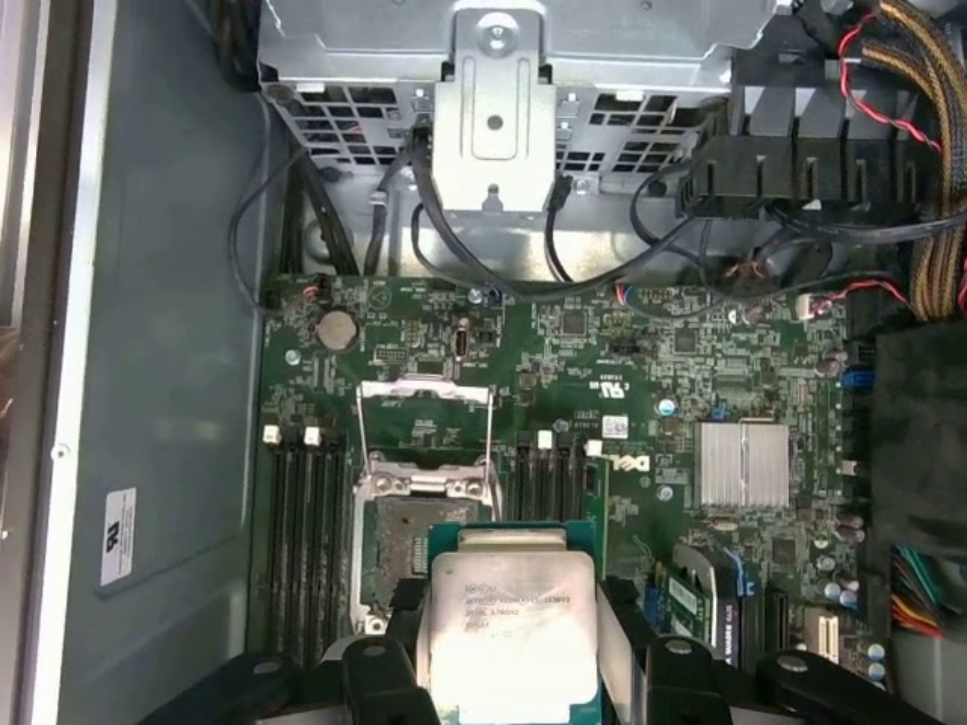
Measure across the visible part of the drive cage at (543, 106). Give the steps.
True span ≈ 18.5 cm
Opposite edges: (275, 106), (701, 106)
Apparent span = 701 - 275 = 426 px
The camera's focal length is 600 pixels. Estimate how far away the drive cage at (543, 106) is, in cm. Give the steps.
Depth = focal length * true span / apparent span = 600 * 18.5 / 426 = 26.1 cm
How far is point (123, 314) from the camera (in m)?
0.196
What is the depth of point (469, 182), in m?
0.235
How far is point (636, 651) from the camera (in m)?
0.115
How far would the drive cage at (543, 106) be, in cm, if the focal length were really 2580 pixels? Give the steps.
Depth = focal length * true span / apparent span = 2580 * 18.5 / 426 = 112.0 cm
